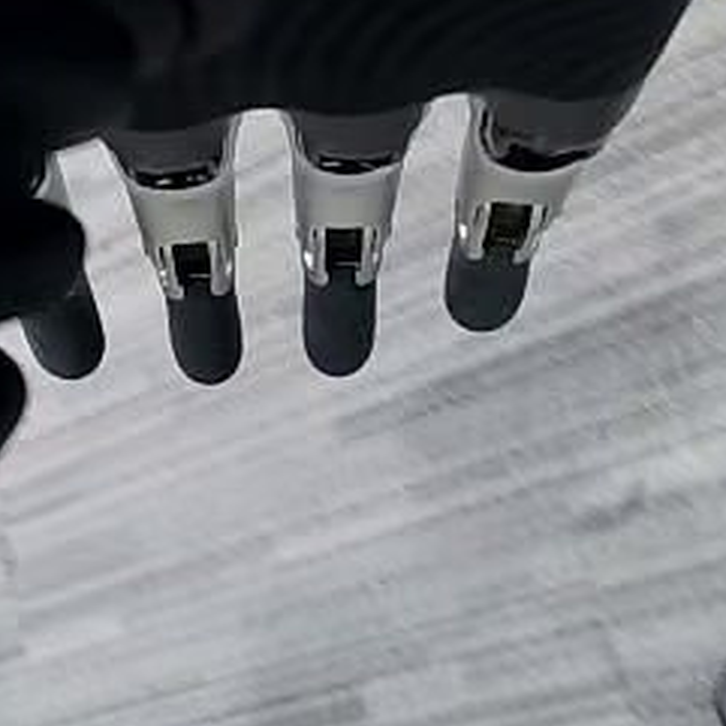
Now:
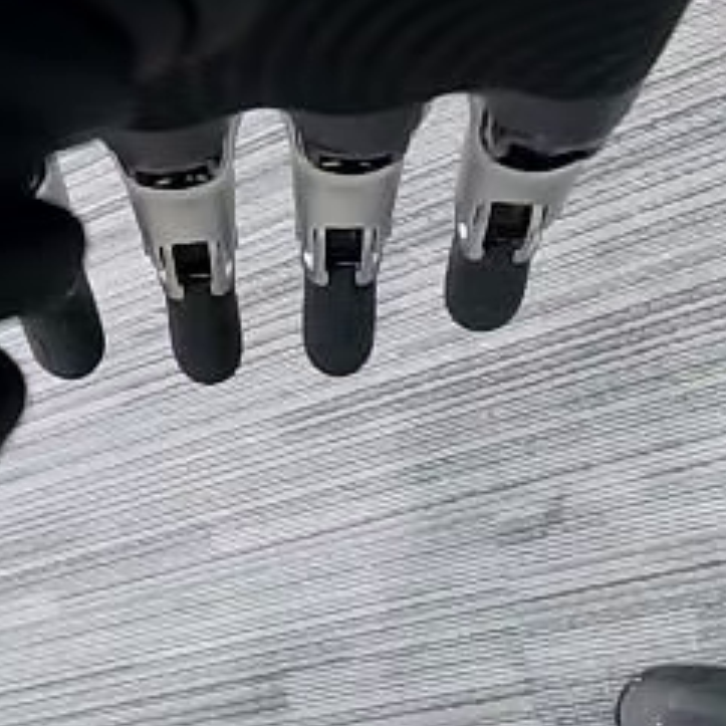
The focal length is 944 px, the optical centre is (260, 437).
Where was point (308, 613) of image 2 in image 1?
[381, 617]
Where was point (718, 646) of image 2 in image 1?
out of view
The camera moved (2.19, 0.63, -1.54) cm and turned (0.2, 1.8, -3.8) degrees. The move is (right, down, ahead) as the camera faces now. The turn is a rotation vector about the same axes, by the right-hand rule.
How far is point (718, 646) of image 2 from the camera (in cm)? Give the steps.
Same point in image 1: out of view, so can't triangulate
Estimated depth ≈ 57.8 cm
